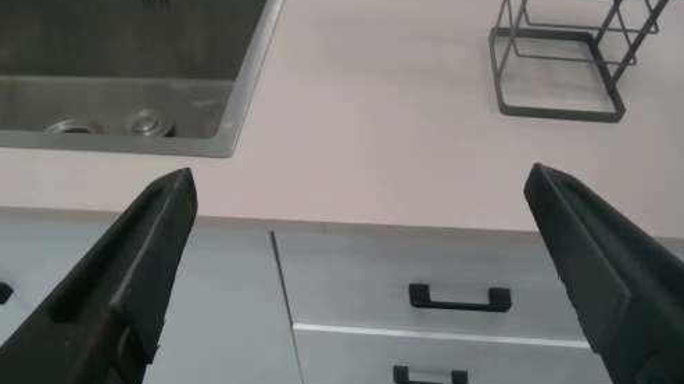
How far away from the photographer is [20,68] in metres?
0.769

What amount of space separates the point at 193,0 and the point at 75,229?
0.437 m

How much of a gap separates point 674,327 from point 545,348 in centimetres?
55.2

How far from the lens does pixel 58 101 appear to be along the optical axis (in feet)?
2.425

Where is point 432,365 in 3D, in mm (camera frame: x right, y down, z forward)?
(125, 243, 625)

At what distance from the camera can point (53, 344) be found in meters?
0.072

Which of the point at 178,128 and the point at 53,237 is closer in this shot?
the point at 53,237

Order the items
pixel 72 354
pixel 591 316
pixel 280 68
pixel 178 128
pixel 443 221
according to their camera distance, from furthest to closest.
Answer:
pixel 178 128 > pixel 280 68 > pixel 443 221 > pixel 591 316 > pixel 72 354

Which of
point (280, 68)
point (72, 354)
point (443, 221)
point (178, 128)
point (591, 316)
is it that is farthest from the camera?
point (178, 128)

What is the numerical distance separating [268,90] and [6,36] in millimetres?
583

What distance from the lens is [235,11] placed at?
2.214 ft

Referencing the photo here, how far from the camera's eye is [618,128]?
42.7 cm

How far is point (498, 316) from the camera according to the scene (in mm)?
504

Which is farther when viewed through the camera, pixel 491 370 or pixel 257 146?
pixel 491 370

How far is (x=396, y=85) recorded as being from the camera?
1.515 ft

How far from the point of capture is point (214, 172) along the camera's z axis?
0.377 meters

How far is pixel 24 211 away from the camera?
355mm

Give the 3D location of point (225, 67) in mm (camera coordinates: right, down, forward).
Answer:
(-193, -206, 743)

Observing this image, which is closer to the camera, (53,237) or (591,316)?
(591,316)

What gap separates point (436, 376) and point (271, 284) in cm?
34.4

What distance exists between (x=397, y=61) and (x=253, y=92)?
159 mm

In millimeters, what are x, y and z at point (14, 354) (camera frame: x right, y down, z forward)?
(-53, 26, 70)

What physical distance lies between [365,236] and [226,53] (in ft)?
1.637
